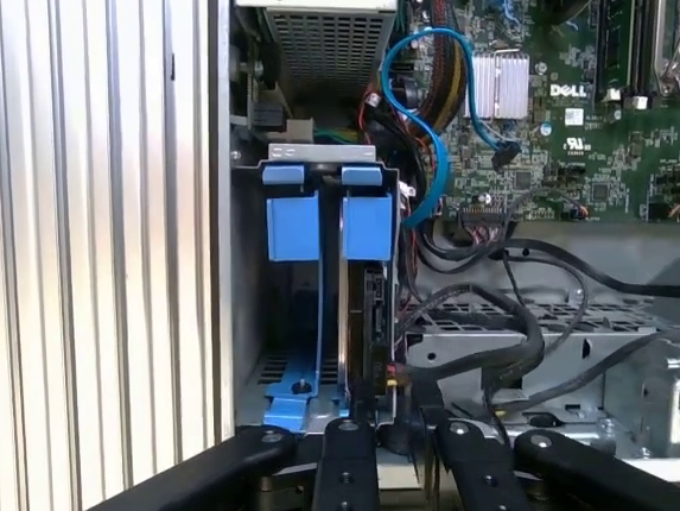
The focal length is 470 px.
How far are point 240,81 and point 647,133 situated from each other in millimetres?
292

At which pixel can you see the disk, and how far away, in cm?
(370, 316), 20.5 cm

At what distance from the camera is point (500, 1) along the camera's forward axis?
306 millimetres

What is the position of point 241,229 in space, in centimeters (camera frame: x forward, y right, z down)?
(20.8, -4.3, -1.1)

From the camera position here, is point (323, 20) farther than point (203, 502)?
Yes

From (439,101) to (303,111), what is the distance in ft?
0.320

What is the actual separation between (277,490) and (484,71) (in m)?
0.298

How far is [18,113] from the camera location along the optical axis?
1.126 feet

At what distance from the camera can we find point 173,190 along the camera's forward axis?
13.89 inches

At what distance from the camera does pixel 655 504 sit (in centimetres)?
7.9

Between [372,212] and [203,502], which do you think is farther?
[372,212]

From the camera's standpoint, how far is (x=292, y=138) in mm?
237

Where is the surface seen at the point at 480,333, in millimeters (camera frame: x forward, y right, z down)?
(261, 79, 44)

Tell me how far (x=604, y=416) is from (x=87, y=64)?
0.410m

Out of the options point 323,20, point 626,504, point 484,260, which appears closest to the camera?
point 626,504

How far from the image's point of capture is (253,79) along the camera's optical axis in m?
0.207

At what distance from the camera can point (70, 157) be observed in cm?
34.7

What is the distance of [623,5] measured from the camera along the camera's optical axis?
297 millimetres
